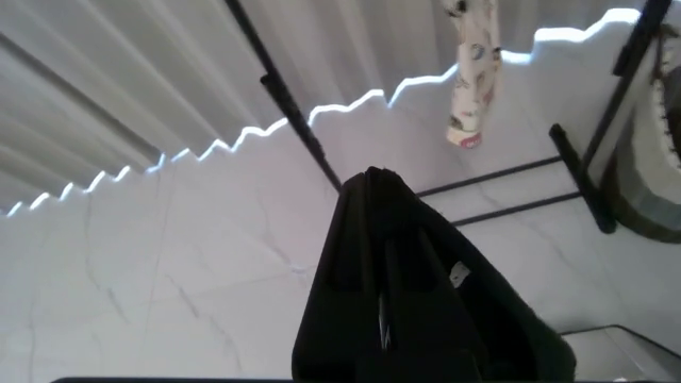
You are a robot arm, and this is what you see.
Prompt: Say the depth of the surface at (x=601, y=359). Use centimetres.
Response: around 67.1 centimetres

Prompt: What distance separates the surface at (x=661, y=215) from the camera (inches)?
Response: around 30.8 inches

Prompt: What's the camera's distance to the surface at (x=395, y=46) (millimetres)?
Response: around 1350 millimetres

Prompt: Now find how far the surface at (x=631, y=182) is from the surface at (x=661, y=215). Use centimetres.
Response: around 9.3 centimetres

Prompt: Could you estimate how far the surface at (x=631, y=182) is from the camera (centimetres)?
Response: around 80.7 centimetres

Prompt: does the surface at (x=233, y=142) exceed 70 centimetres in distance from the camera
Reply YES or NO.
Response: YES

